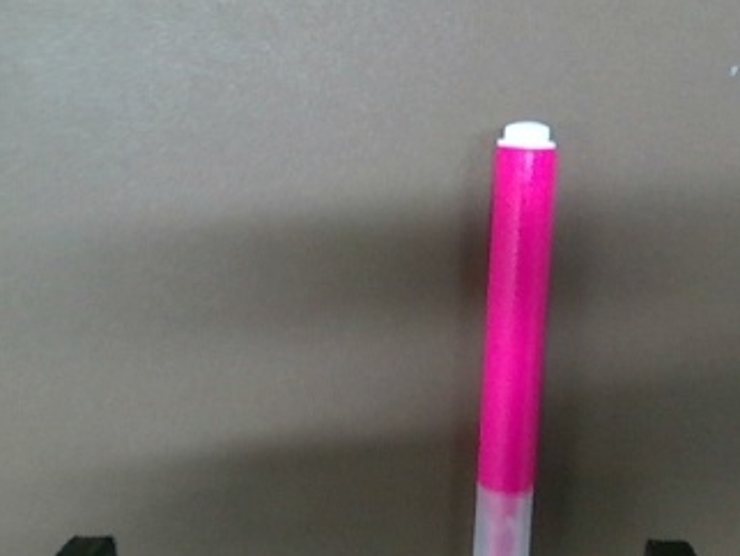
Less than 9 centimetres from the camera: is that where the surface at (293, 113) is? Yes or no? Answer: no
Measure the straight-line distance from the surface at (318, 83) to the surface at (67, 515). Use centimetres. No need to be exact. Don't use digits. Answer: thirteen centimetres
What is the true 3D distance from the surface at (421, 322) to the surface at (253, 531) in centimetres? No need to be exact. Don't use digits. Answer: seven centimetres
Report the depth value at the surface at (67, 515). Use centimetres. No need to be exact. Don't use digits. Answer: twenty-five centimetres
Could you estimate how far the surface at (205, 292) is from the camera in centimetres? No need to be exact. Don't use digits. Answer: twenty-four centimetres
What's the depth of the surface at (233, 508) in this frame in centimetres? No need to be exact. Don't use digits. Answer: twenty-five centimetres
